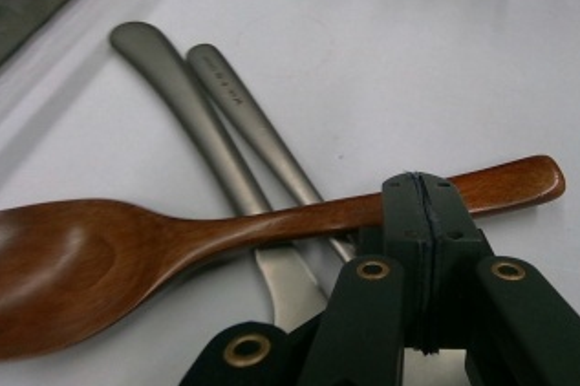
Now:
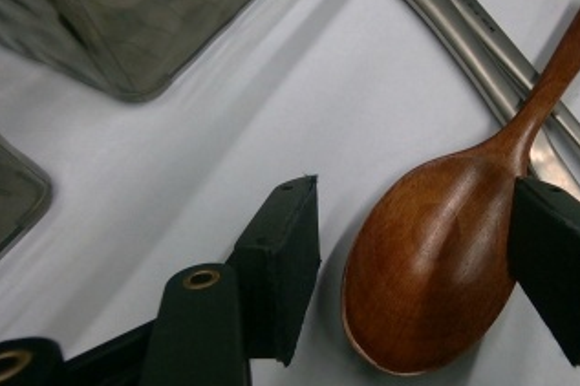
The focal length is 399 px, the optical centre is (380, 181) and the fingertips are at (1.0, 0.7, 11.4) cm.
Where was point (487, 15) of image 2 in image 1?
[240, 85]
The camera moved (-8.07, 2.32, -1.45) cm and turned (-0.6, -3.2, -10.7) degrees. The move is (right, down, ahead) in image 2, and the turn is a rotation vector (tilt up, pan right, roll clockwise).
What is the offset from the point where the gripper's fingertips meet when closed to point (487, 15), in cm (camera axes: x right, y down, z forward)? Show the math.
Match in image 1: (240, 85)
Lens distortion: small
Corrected for the turn = (240, 85) rotated by (0.6, 3.2, 10.7) degrees = (284, 60)
Disparity in x = 284 - 487 = -203 px
Pixels from centre = 284 - 380 = -96 px
Depth = (focal length * move right - pixels from centre * move ahead) / disparity = (399 * (-8.07) - (-96) * (-1.45)) / (-203) = (-3219.93 - 139.2) / (-203) = -3359.13 / (-203) = 16.5 cm
Right of the camera = (x - centre x) * depth / focal length = (487 - 380) * 16.5 / 399 = 4.4 cm
Down from the camera = (y - centre y) * depth / focal length = (15 - 181) * 16.5 / 399 = -6.9 cm
From the fingertips = (right, down, depth) - fingertips = (4.4, -6.9, 16.5) - (1.0, 0.7, 11.4) = (3.4, -7.6, 5.1) cm
Between the fingers? no
